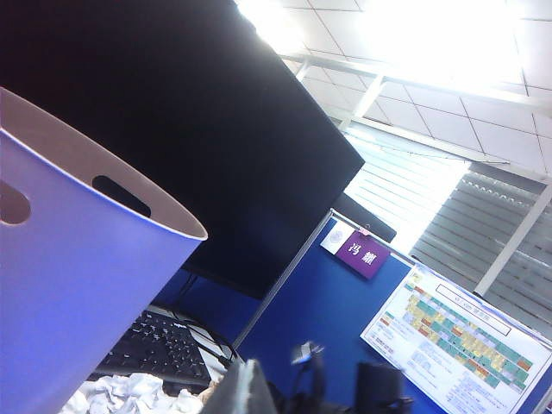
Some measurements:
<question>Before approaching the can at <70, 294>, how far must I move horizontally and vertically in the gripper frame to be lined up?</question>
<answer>left by 11.2 centimeters, down by 7.1 centimeters</answer>
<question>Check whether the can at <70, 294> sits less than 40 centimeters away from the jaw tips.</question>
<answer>yes</answer>
